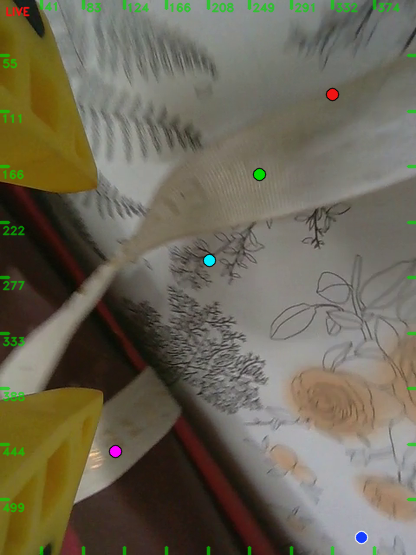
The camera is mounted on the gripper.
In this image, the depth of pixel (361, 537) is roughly 13.0 centimeters.
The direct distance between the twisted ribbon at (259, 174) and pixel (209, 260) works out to 3.5 centimeters.
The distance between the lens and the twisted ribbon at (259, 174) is 8.9 centimeters.
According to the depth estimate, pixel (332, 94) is 7.2 centimeters from the camera.
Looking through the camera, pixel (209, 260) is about 11.3 centimeters away.
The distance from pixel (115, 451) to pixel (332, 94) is 13.1 centimeters.
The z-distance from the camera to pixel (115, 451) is 12.5 centimeters.
